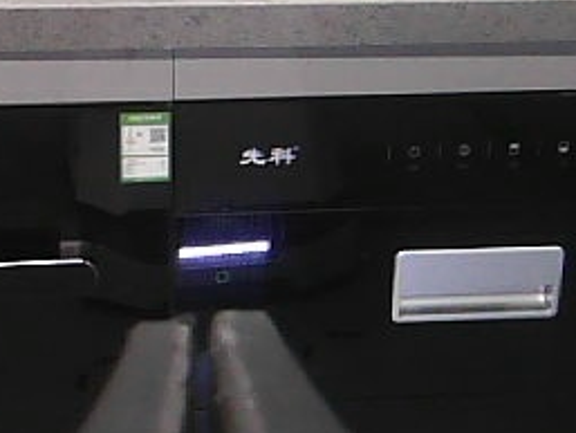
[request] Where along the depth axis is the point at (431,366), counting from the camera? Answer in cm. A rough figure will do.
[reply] 112 cm.
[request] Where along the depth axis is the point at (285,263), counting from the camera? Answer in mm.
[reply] 1047 mm.
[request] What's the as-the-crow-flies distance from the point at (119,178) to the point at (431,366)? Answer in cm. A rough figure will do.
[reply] 37 cm.
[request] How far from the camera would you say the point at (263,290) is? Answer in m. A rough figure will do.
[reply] 1.05 m.
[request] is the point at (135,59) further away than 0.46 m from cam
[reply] Yes.
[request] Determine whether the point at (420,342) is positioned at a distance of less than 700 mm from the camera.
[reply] No.
